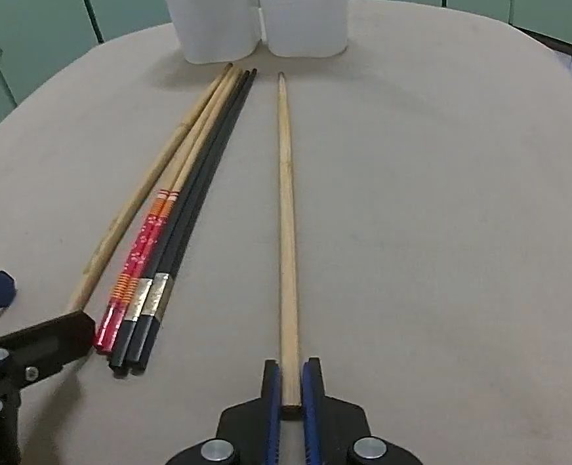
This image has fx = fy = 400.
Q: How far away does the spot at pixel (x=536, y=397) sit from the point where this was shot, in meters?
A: 0.104 meters
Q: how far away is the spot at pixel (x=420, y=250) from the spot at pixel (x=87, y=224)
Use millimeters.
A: 164 millimeters
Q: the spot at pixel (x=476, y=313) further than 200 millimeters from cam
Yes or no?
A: no
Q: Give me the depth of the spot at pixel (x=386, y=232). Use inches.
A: 6.4 inches
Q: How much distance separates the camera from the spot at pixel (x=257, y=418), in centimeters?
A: 8.6 centimeters
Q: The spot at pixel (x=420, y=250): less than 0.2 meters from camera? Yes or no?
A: yes
